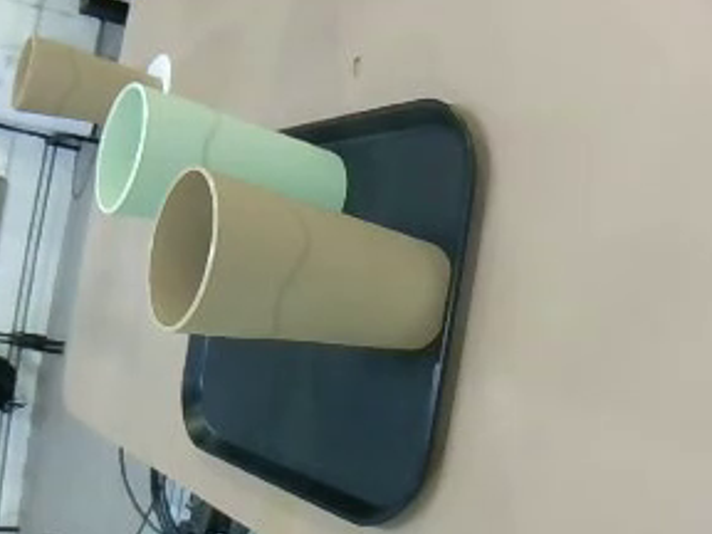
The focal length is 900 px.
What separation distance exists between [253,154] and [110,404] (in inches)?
18.98

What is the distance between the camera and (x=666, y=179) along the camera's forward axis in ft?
1.330

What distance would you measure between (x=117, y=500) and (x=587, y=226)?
3.033 meters

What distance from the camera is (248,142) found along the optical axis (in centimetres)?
57.6

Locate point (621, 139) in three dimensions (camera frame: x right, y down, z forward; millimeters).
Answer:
(132, -65, 432)

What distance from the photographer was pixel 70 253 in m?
4.139

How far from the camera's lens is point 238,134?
57.4 centimetres

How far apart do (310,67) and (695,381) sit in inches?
17.19

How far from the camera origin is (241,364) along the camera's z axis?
0.710m

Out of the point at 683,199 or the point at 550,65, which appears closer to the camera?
the point at 683,199

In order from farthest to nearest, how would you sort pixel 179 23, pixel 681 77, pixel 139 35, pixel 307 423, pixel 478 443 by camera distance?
pixel 139 35 > pixel 179 23 > pixel 307 423 > pixel 478 443 > pixel 681 77

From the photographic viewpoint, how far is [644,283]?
40.6 cm

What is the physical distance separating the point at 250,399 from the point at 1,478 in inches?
153.60

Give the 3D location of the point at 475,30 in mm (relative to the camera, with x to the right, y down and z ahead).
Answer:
(75, -148, 544)

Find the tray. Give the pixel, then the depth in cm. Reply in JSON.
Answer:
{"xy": [334, 404], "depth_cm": 59.5}

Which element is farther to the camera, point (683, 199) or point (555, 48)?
point (555, 48)

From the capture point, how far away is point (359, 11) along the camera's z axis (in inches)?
25.99

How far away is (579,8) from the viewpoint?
47.1 centimetres
